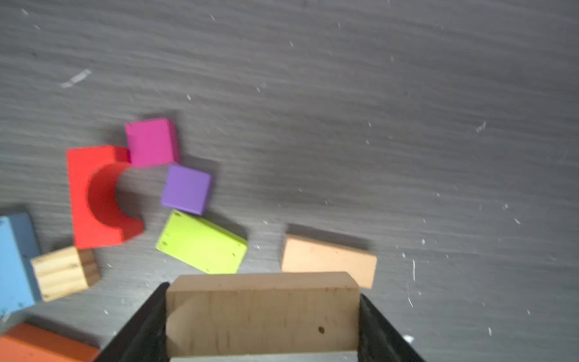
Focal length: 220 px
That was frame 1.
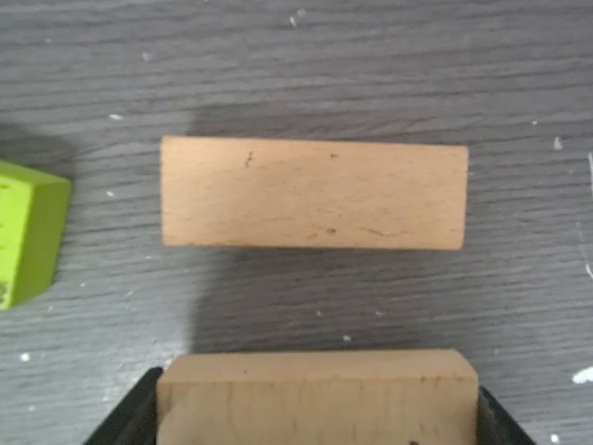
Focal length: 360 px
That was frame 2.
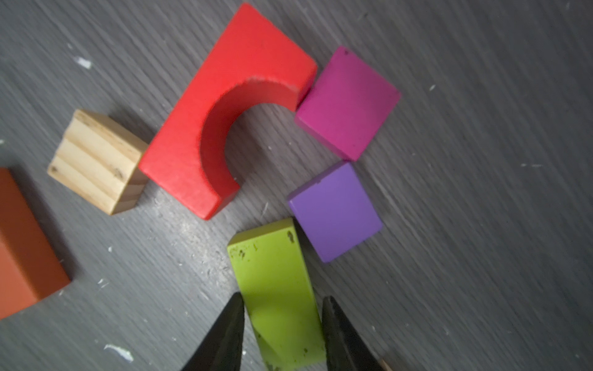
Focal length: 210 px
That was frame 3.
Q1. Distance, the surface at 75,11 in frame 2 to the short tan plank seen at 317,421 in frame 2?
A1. approx. 11.4 cm

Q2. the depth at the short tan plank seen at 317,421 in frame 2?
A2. approx. 8.5 cm

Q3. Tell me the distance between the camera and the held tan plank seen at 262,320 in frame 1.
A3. approx. 8.2 cm

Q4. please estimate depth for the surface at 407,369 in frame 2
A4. approx. 8.5 cm

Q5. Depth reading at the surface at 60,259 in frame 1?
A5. approx. 14.0 cm

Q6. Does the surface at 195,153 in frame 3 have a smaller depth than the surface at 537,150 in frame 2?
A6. yes

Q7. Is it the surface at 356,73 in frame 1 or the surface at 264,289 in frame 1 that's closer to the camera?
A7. the surface at 264,289 in frame 1

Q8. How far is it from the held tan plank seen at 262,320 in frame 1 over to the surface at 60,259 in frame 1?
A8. approx. 16.0 cm

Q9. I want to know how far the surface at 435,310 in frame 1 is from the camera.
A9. approx. 20.4 cm

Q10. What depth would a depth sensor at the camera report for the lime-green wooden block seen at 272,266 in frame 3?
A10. approx. 8.7 cm

